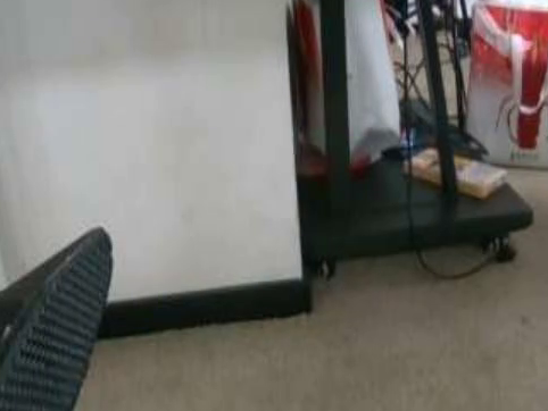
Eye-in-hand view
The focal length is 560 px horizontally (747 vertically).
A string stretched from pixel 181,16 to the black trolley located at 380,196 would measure 485 millimeters.
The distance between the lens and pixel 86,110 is 842 millimeters.
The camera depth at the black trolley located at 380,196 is 1087 millimeters.
